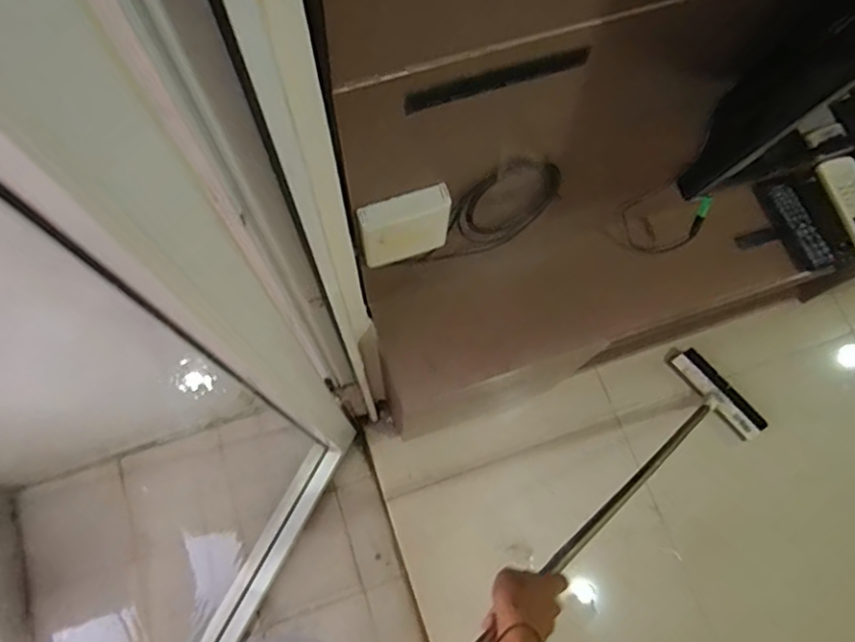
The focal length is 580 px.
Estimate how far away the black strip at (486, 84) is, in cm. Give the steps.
Endpoints: (403, 105), (590, 52)
Actual size ~ 14.0 cm
Size in pixels = sqrt((590 - 403)**2 + (105 - 52)**2) = 194 px
Distance from the camera = focal length * actual size / size in pixels = 580 * 14.0 / 194 = 41.9 cm
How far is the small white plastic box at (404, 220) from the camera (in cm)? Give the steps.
Endpoints: (360, 238), (450, 211)
Actual size ~ 9.2 cm
Size in pixels = sqrt((450 - 360)**2 + (238 - 211)**2) = 94 px
Distance from the camera = focal length * actual size / size in pixels = 580 * 9.2 / 94 = 56.8 cm
